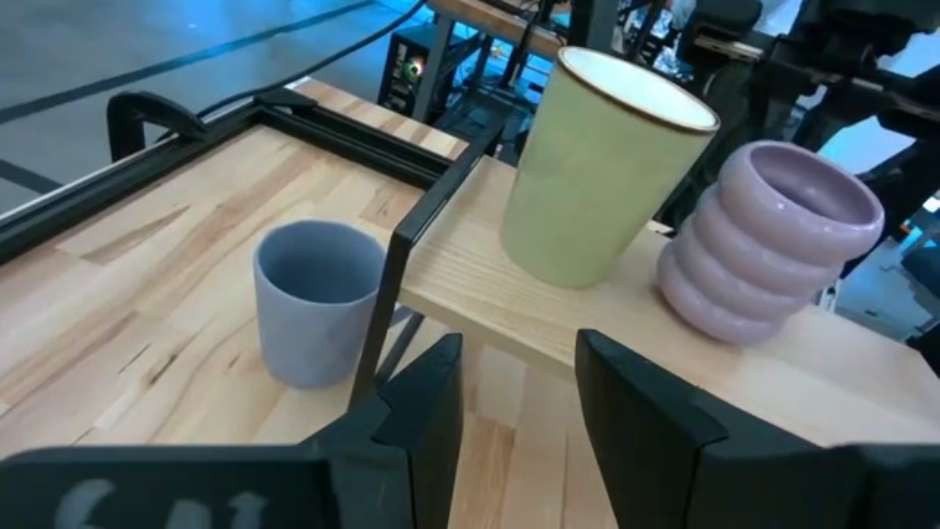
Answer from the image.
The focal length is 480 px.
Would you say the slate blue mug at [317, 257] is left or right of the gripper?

left

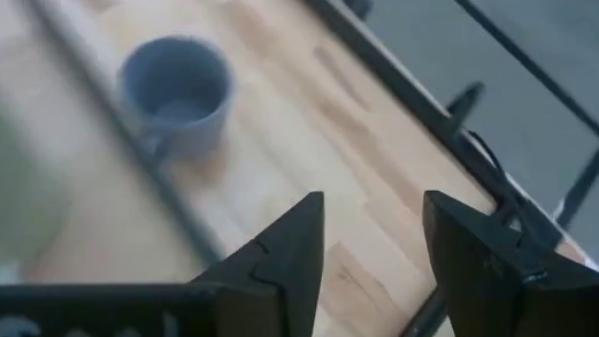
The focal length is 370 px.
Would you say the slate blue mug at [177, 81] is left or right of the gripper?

left

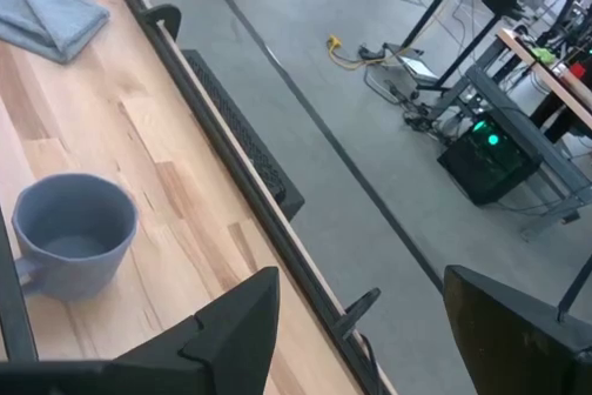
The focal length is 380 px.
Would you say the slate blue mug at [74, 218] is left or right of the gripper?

left

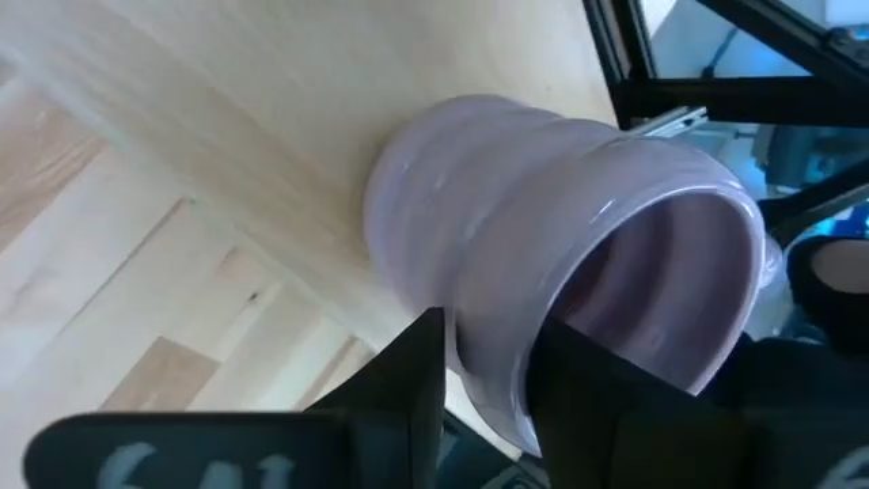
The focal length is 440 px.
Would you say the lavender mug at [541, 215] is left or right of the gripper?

right

